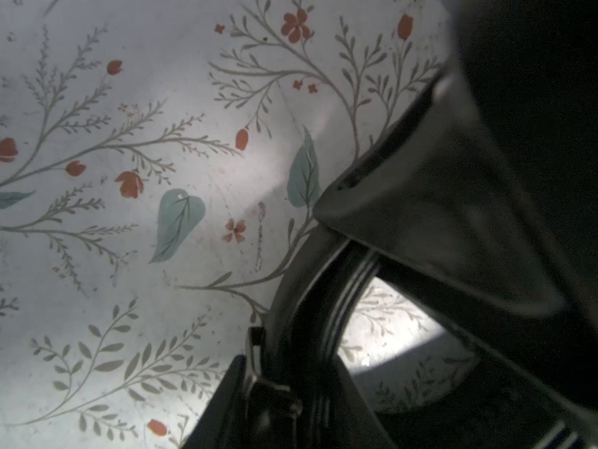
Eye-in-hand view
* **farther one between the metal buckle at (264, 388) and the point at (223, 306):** point at (223, 306)
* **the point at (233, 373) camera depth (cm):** 8.1
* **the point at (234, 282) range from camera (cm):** 11.2
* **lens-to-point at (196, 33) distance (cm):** 10.5
